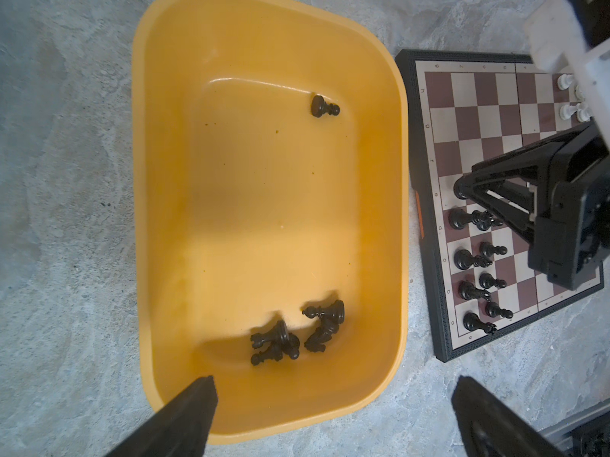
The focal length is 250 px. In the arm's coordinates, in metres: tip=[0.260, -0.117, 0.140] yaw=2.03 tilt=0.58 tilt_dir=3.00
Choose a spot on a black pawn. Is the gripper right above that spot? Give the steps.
Black pawn: pixel (488, 281)
Going straight down, the gripper lands at: (278, 309)
Error right in the picture ~ 0.216 m
Error up in the picture ~ 0.013 m
Picture right, in the arm's axes = (cos(yaw), sin(yaw)) = (cos(2.03), sin(2.03)) = (-0.443, 0.896)
Picture up, in the arm's axes = (-sin(yaw), cos(yaw)) = (-0.896, -0.443)
Move = error right * picture right + error up * picture up = 0.216 * (-0.443, 0.896) + 0.013 * (-0.896, -0.443) = (-0.107, 0.188) m
New position = tip + move = (0.260, -0.117) + (-0.107, 0.188) = (0.153, 0.071) m
Length of the move = sqrt((-0.107)**2 + 0.188**2) = 0.216 m
Lined up (within 0.02 m)? 0.216 >= 0.02, so no
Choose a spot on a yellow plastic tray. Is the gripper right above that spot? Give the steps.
Yellow plastic tray: pixel (270, 191)
Going straight down, the gripper lands at: (278, 309)
Error right in the picture ~ -0.007 m
Error up in the picture ~ 0.093 m
Picture right, in the arm's axes = (cos(yaw), sin(yaw)) = (cos(2.03), sin(2.03)) = (-0.443, 0.896)
Picture up, in the arm's axes = (-sin(yaw), cos(yaw)) = (-0.896, -0.443)
Move = error right * picture right + error up * picture up = -0.007 * (-0.443, 0.896) + 0.093 * (-0.896, -0.443) = (-0.080, -0.047) m
New position = tip + move = (0.260, -0.117) + (-0.080, -0.047) = (0.180, -0.164) m
Length of the move = sqrt((-0.080)**2 + (-0.047)**2) = 0.093 m
Lined up (within 0.02 m)? 0.093 >= 0.02, so no
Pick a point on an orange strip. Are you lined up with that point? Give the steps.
Orange strip: pixel (420, 221)
Going straight down, the gripper lands at: (278, 309)
Error right in the picture ~ 0.144 m
Error up in the picture ~ 0.073 m
Picture right, in the arm's axes = (cos(yaw), sin(yaw)) = (cos(2.03), sin(2.03)) = (-0.443, 0.896)
Picture up, in the arm's axes = (-sin(yaw), cos(yaw)) = (-0.896, -0.443)
Move = error right * picture right + error up * picture up = 0.144 * (-0.443, 0.896) + 0.073 * (-0.896, -0.443) = (-0.129, 0.097) m
New position = tip + move = (0.260, -0.117) + (-0.129, 0.097) = (0.131, -0.020) m
Length of the move = sqrt((-0.129)**2 + 0.097**2) = 0.161 m
Lined up (within 0.02 m)? 0.161 >= 0.02, so no
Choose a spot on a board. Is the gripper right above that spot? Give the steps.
Board: pixel (486, 103)
Going straight down, the gripper lands at: (278, 309)
Error right in the picture ~ 0.217 m
Error up in the picture ~ 0.191 m
Picture right, in the arm's axes = (cos(yaw), sin(yaw)) = (cos(2.03), sin(2.03)) = (-0.443, 0.896)
Picture up, in the arm's axes = (-sin(yaw), cos(yaw)) = (-0.896, -0.443)
Move = error right * picture right + error up * picture up = 0.217 * (-0.443, 0.896) + 0.191 * (-0.896, -0.443) = (-0.267, 0.110) m
New position = tip + move = (0.260, -0.117) + (-0.267, 0.110) = (-0.007, -0.007) m
Length of the move = sqrt((-0.267)**2 + 0.110**2) = 0.289 m
Lined up (within 0.02 m)? 0.289 >= 0.02, so no
